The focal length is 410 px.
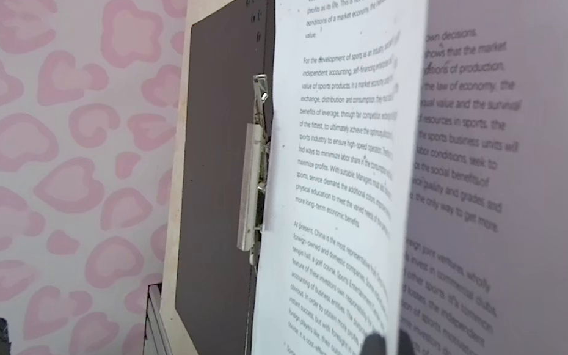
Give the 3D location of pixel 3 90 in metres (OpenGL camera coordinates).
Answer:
(-0.334, 0.108, -0.599)

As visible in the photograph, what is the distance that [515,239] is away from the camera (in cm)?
10.7

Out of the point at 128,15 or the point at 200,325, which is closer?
the point at 200,325

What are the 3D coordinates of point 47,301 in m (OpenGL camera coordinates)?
(-0.308, -0.151, -0.681)

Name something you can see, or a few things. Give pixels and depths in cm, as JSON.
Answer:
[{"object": "top sheet", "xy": [334, 135], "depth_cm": 20.5}]

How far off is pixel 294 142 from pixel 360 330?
10.3 cm

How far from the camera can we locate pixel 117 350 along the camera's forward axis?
28.93 inches

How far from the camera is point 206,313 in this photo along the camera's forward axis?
1.356 feet

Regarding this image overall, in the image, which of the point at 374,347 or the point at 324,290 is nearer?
the point at 374,347

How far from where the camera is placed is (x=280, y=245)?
258 millimetres

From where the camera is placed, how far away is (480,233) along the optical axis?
0.119 metres

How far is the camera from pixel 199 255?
0.443 meters

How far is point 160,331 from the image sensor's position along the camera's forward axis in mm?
619

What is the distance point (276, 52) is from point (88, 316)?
574 millimetres

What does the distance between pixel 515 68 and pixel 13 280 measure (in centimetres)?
70.2

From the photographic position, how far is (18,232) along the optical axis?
64.6 cm

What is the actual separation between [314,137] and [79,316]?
0.596 metres

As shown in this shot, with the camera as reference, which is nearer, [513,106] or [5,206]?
[513,106]
